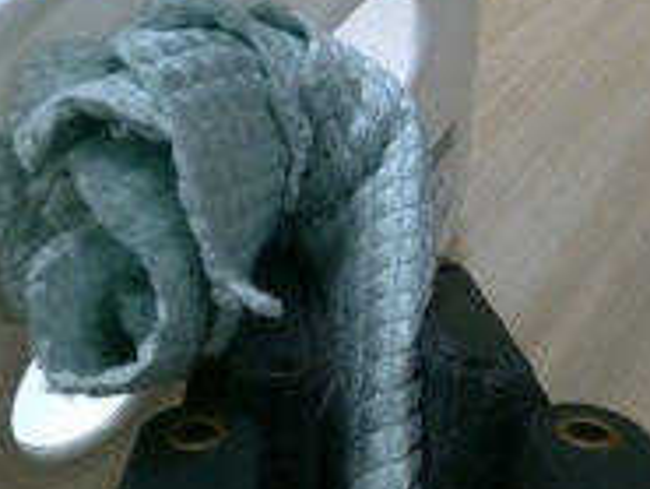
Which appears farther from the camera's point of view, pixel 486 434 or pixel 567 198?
pixel 567 198

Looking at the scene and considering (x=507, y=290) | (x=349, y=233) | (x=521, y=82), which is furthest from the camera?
(x=521, y=82)

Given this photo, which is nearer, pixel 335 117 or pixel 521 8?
pixel 335 117

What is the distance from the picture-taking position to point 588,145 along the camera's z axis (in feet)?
0.741

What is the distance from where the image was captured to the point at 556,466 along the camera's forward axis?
0.212 ft

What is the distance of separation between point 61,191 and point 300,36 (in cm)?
3.3

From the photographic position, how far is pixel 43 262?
0.250 ft

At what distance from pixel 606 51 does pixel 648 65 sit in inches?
0.53

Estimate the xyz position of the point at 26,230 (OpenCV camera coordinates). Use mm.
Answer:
(-31, -1, 77)

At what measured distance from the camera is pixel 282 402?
0.246ft

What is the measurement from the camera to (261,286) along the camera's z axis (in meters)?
0.089

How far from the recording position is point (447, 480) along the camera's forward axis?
76 millimetres

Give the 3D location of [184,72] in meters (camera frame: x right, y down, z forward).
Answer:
(-0.014, -0.017, 0.076)

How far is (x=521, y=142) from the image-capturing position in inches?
9.07

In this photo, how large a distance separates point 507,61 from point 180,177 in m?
0.193

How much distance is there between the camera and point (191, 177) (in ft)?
0.251

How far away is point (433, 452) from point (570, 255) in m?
0.141

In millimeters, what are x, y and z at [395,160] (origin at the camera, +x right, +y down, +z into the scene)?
(8, -10, 93)

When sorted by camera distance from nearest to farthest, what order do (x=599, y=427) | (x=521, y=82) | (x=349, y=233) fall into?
(x=599, y=427), (x=349, y=233), (x=521, y=82)

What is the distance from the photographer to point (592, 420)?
2.80 inches

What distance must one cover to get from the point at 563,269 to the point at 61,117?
0.527 ft

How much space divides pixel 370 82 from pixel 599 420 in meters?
0.046

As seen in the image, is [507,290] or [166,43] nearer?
[166,43]
